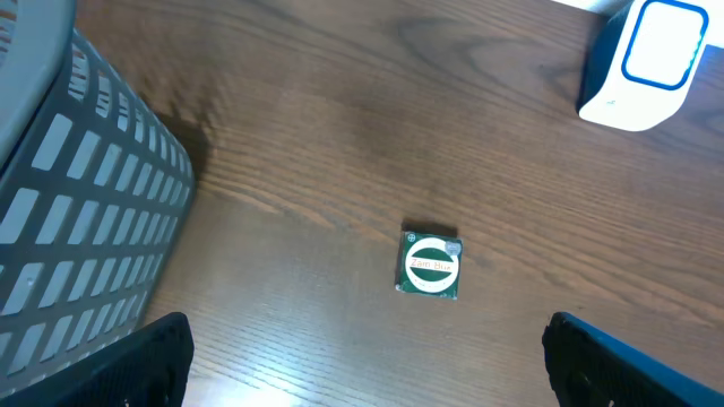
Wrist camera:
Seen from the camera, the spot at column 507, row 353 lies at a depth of 40 centimetres.
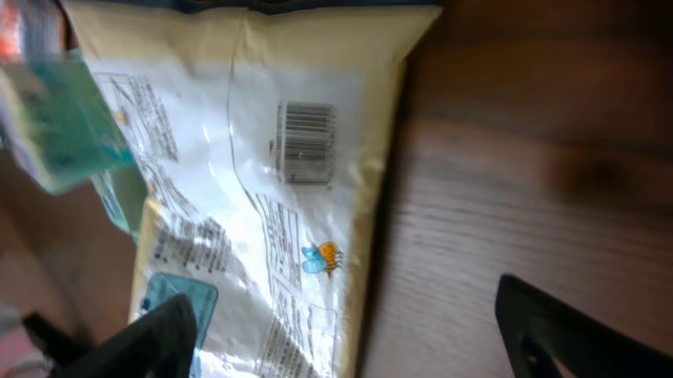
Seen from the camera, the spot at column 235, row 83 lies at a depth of 12 centimetres.
